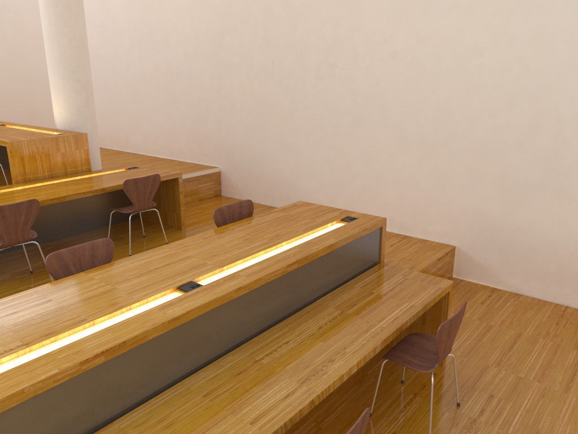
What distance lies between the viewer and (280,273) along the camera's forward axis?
262 centimetres

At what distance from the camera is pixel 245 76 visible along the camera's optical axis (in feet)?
19.2

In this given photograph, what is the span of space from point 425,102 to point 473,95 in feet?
1.43

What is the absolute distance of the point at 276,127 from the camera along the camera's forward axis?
5743 millimetres

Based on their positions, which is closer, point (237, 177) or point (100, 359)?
point (100, 359)

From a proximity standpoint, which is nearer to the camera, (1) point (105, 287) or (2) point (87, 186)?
(1) point (105, 287)

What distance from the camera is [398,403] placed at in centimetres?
298

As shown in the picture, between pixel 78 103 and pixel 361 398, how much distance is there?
13.8 feet

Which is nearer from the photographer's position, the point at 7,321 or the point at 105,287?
the point at 7,321

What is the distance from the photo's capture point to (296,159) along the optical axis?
18.6 feet

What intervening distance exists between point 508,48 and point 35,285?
418cm

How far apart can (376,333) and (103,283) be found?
1.39 meters

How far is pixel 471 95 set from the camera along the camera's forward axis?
430cm

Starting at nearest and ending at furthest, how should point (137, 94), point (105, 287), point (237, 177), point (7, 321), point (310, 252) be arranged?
point (7, 321), point (105, 287), point (310, 252), point (237, 177), point (137, 94)

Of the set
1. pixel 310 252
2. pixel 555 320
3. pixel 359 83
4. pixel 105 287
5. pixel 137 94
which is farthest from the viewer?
pixel 137 94

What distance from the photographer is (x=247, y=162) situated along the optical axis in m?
6.16

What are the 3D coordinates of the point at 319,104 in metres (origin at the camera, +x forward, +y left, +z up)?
(5.31, -0.32, 1.19)

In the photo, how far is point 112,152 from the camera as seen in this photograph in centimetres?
767

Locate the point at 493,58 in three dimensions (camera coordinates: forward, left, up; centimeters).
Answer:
(413, -168, 131)

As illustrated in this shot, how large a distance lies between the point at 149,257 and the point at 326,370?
3.82 feet

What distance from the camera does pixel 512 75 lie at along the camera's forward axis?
406cm

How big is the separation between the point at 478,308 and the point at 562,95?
1801 millimetres

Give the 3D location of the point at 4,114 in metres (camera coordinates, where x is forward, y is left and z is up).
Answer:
(7.76, 4.41, 1.58)
